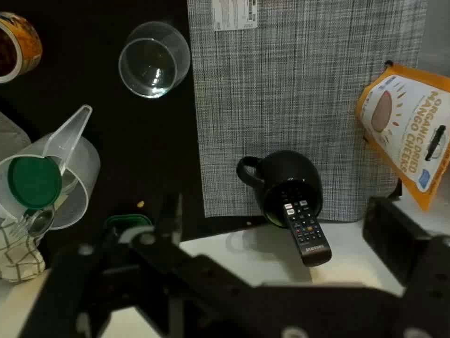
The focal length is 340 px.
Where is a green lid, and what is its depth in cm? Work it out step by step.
Pixel: (34, 174)
Edge pixels: (34, 157), (34, 209)
Span in pixels = 209 - 157 = 52 px
True span: about 7.7 cm
Depth = focal length * true span / span in pixels = 340 * 7.7 / 52 = 50.3 cm
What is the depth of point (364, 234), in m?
0.162
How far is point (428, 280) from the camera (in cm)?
9.0
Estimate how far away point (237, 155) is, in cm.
59.0
